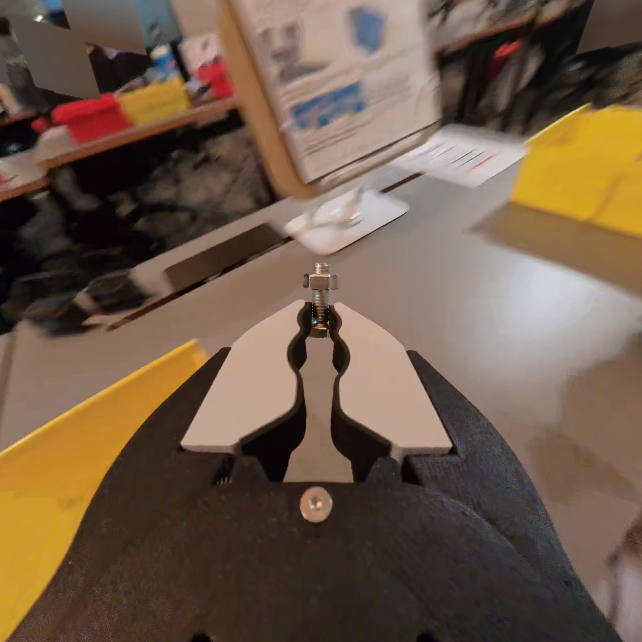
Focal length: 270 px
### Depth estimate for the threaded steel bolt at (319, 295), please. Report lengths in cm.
13.5 centimeters

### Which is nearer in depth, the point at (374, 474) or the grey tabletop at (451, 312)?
the point at (374, 474)

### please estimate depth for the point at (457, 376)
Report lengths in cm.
32.6 centimeters

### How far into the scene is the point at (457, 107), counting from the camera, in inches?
121.8 inches

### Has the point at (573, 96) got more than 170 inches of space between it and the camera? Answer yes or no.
no

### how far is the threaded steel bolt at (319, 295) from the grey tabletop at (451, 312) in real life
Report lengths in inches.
12.4 inches

